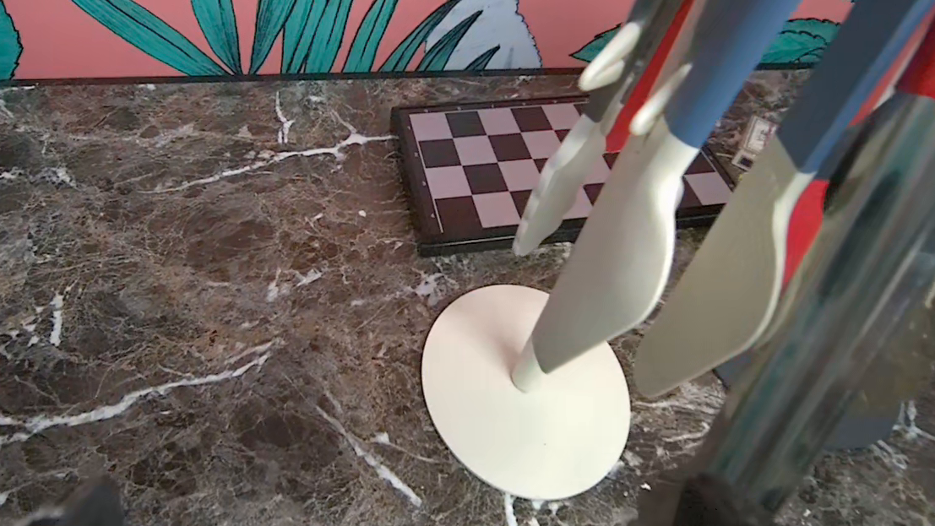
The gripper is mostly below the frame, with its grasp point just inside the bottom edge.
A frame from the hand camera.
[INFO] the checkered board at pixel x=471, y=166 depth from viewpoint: 48 cm.
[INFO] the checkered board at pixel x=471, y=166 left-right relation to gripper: Right.
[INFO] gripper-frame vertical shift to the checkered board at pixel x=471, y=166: 12 cm down.
